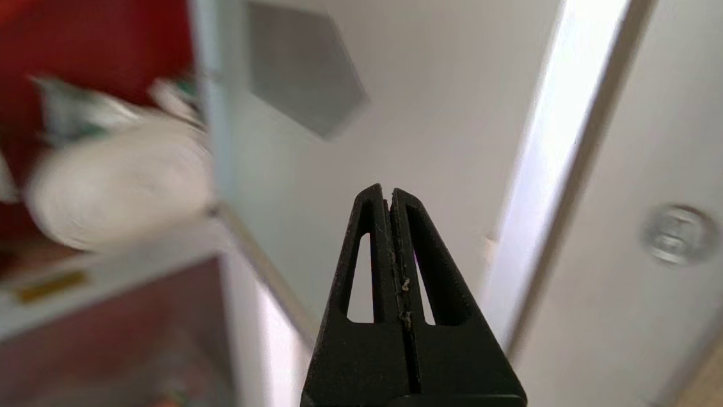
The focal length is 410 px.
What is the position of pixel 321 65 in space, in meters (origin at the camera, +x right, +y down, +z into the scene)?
(-0.040, -0.138, 0.421)

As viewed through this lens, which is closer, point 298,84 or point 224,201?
point 298,84

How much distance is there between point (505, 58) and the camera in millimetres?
263

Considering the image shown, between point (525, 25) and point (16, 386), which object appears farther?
point (16, 386)

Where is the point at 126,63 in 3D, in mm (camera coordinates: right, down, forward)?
(-401, -240, 706)

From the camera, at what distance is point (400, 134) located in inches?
13.93

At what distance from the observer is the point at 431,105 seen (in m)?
0.32

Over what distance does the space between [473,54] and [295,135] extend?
267 mm

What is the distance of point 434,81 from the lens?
311mm

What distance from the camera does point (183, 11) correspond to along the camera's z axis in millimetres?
732

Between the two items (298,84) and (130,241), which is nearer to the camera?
(298,84)

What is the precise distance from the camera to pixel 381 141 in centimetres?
37.4

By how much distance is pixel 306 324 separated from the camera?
0.53 m

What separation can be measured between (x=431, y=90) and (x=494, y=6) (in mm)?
73

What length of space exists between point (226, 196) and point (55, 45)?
342 mm

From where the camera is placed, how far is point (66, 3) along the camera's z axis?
619 millimetres

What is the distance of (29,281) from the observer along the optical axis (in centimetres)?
58.6

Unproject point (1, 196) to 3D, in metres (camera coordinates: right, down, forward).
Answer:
(-0.498, -0.010, 0.564)

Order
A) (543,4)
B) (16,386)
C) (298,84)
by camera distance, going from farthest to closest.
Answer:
(16,386) > (298,84) > (543,4)

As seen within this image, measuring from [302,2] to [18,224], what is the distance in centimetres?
62.9

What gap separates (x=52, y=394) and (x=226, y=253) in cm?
36.2

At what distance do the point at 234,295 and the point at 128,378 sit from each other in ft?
0.80

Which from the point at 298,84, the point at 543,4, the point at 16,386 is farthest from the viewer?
the point at 16,386
